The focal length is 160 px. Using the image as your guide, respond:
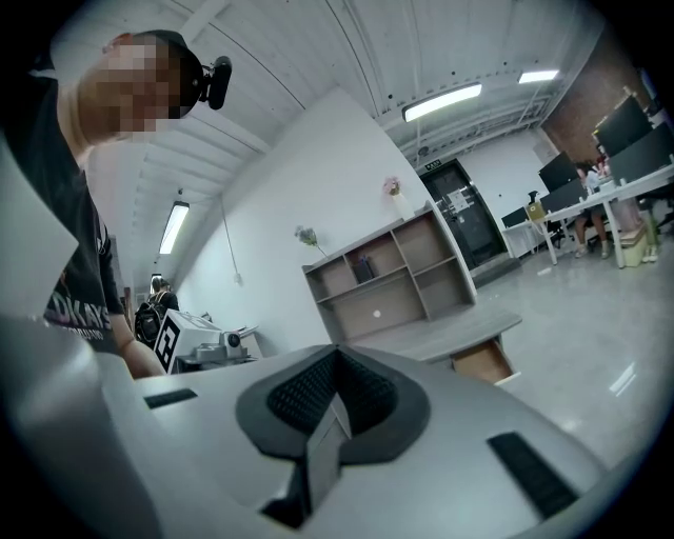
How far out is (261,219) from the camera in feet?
4.649

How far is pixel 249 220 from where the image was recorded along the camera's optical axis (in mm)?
1502

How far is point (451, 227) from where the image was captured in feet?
9.342

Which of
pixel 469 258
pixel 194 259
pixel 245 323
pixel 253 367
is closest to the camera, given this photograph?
pixel 253 367

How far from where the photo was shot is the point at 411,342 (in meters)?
0.638

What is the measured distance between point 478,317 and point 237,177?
2495 millimetres

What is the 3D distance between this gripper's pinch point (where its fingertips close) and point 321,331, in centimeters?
117.1

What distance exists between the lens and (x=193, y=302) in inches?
92.81

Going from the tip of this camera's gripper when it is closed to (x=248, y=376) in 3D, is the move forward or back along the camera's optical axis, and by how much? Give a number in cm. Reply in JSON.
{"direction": "back", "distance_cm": 4.6}

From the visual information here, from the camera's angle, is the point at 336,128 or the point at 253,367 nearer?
the point at 253,367

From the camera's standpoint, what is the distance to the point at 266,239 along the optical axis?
139.1cm

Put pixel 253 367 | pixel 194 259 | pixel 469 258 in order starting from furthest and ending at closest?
pixel 469 258 → pixel 194 259 → pixel 253 367

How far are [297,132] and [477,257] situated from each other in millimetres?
3737

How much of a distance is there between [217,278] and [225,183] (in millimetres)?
1262

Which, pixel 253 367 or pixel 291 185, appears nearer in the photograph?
pixel 253 367

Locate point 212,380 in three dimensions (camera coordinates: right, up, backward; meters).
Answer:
(-0.054, -0.050, -0.049)

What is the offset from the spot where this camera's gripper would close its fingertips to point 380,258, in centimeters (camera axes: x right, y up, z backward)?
(28.2, 10.2, -86.8)

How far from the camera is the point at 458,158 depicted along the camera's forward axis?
2.552m

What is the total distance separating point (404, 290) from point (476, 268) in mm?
2899

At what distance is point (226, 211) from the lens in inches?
67.02

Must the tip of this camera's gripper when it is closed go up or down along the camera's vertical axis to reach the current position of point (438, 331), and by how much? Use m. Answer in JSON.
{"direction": "down", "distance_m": 0.238}

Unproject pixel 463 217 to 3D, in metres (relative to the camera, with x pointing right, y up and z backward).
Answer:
(2.650, 1.022, -2.719)

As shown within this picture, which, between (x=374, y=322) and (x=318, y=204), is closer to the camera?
(x=374, y=322)

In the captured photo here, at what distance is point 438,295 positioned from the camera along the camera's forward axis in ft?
2.739

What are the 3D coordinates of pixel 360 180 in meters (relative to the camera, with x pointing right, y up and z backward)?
(0.164, 0.592, -1.011)

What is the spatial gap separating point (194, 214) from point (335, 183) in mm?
2222

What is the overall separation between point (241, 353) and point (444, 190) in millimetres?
4023
